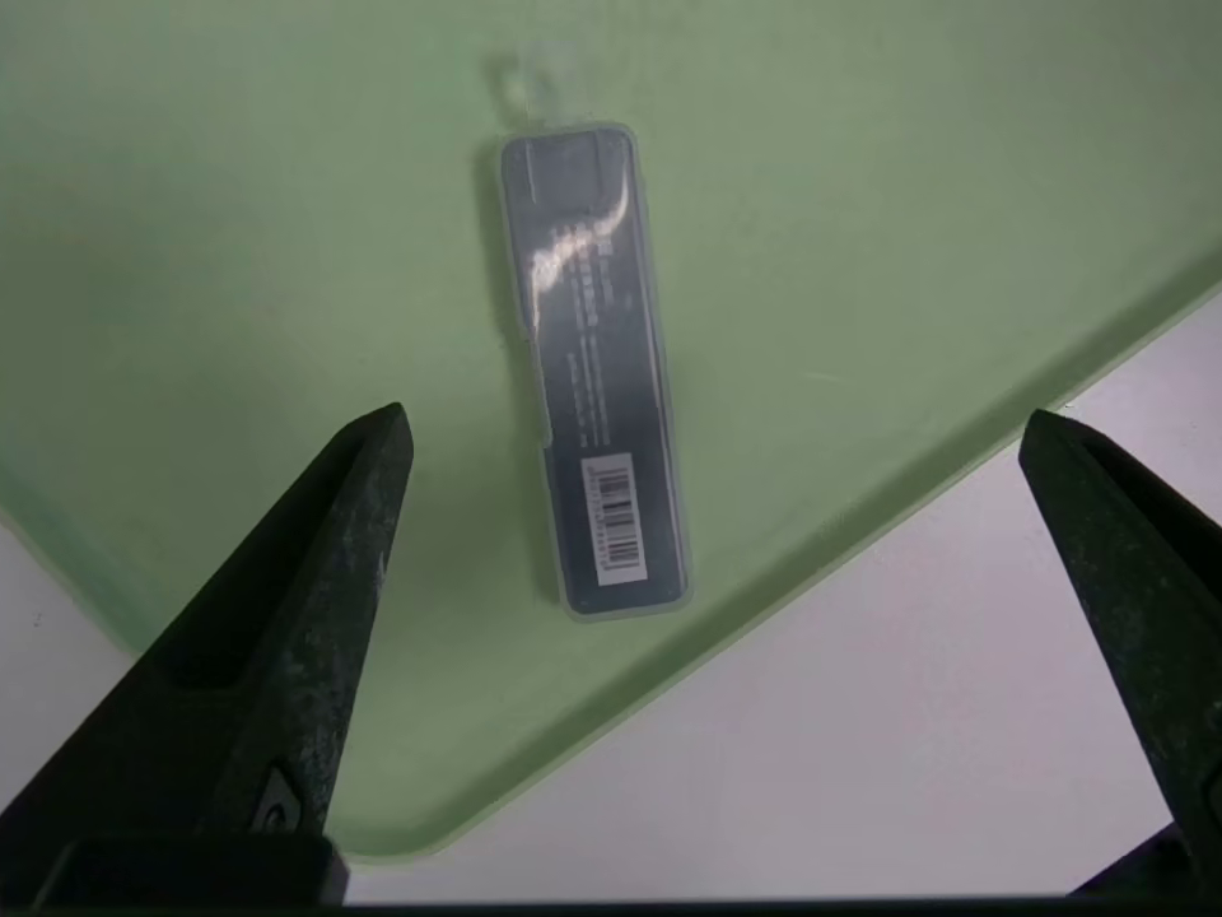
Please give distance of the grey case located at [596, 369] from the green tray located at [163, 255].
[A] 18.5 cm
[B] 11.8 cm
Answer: B
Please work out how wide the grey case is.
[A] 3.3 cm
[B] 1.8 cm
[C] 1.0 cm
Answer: A
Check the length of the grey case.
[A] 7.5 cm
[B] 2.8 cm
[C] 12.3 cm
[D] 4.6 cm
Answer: C
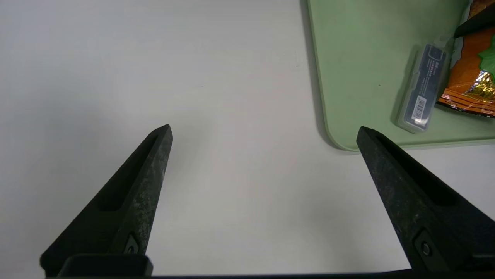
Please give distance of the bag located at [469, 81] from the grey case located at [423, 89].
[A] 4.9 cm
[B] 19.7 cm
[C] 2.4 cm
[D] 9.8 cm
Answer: A
